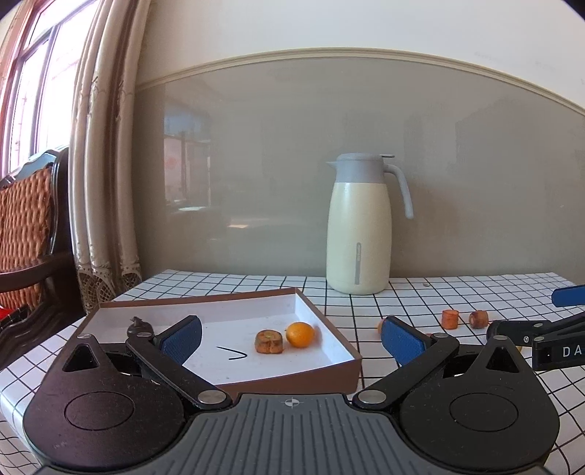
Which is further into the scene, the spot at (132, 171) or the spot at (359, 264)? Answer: the spot at (132, 171)
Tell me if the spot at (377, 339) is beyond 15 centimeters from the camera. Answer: yep
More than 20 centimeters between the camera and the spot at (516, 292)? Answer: yep
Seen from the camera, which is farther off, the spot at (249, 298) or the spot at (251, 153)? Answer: the spot at (251, 153)
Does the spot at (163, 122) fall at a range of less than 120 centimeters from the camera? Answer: yep
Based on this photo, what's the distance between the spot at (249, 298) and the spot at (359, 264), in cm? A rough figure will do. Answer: 22 centimeters
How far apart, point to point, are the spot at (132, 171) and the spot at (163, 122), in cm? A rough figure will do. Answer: 17 centimeters
